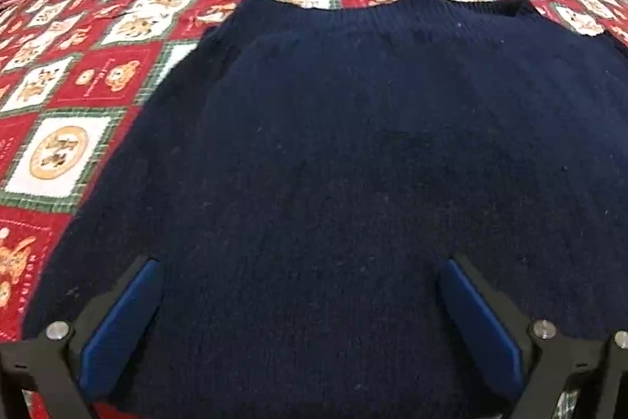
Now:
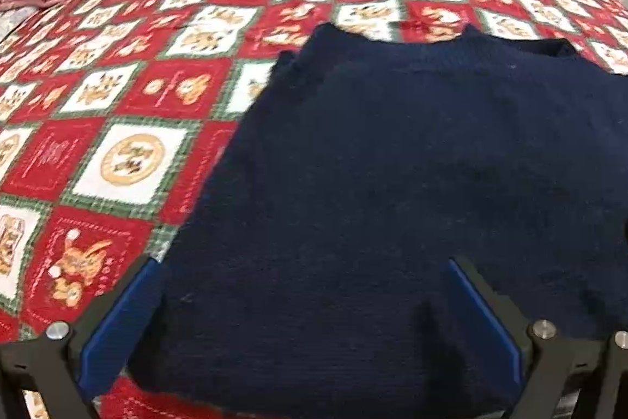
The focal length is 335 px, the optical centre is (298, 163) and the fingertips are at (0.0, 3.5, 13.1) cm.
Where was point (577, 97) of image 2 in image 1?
[537, 58]
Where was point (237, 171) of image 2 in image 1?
[136, 157]
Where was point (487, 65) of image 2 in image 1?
[431, 25]
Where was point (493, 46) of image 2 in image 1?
[438, 5]
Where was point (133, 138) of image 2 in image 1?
[60, 131]
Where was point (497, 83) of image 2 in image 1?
[444, 44]
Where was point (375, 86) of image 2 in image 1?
[303, 54]
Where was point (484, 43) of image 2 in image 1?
[428, 3]
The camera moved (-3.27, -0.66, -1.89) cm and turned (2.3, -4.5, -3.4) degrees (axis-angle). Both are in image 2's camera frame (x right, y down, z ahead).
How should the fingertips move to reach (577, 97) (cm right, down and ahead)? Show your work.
Match in image 1: (537, 58)
Lens distortion: too large to triangulate
Depth ~ 19.1 cm
Right of the camera ~ 21.9 cm
Down from the camera ~ -5.2 cm
Offset = (right, down, depth) - fingertips = (21.9, -5.2, 19.1) - (0.0, 3.5, 13.1) = (21.9, -8.7, 6.0) cm
Would the fingertips close on that exact spot? no
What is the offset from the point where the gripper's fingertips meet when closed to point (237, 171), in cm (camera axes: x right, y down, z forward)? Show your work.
Match in image 1: (136, 157)
Lens distortion: too large to triangulate
Depth ~ 16.4 cm
Right of the camera = (x - centre x) * depth / focal length = (237 - 298) * 16.4 / 335 = -3.0 cm
Down from the camera = (y - centre y) * depth / focal length = (171 - 163) * 16.4 / 335 = 0.4 cm
Offset = (right, down, depth) - fingertips = (-3.0, 0.4, 16.4) - (0.0, 3.5, 13.1) = (-3.0, -3.1, 3.3) cm
Would the fingertips close on that exact spot? no
